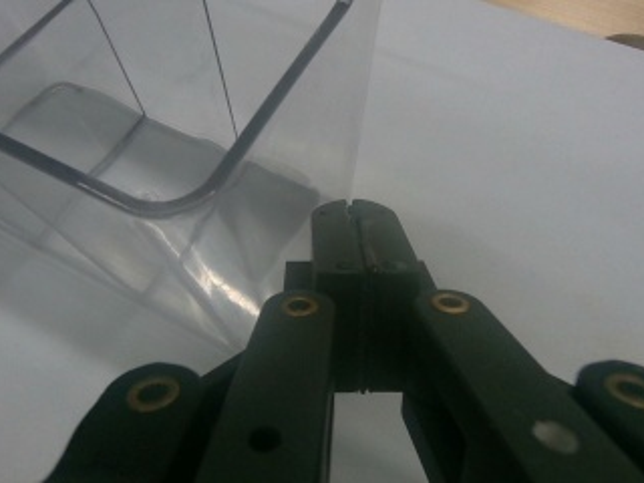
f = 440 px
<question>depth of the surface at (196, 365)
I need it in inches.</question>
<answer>4.4 inches</answer>
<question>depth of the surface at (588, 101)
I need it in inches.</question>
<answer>6.8 inches</answer>
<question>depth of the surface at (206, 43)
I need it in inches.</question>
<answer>7.2 inches</answer>
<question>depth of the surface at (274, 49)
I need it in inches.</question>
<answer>7.2 inches</answer>
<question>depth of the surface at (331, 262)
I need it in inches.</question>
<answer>3.3 inches</answer>
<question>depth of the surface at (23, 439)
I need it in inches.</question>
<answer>4.5 inches</answer>
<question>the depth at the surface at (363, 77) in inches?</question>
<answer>6.9 inches</answer>
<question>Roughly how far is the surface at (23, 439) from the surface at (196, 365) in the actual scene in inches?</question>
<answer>2.0 inches</answer>
